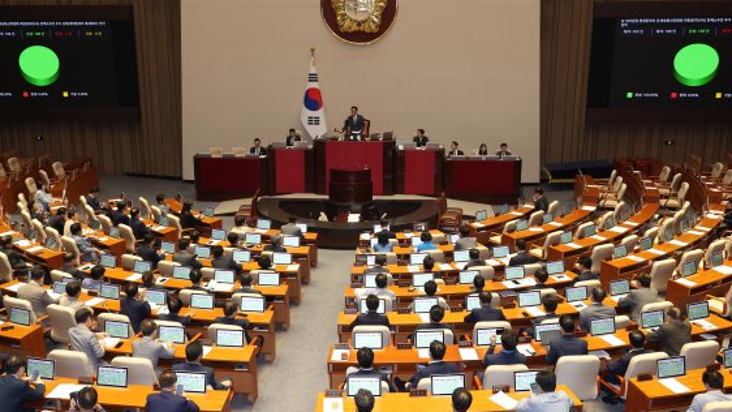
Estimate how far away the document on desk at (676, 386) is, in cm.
786.7
